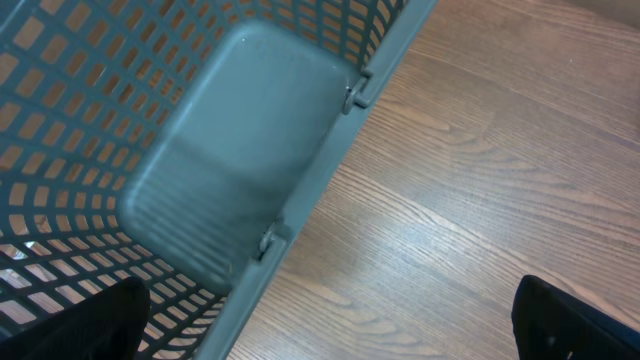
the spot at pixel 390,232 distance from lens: 17.6 inches
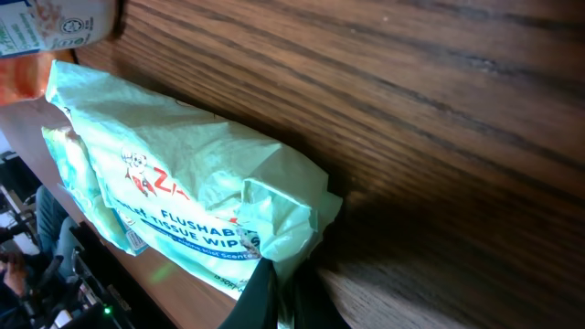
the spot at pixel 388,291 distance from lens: 3.3 inches
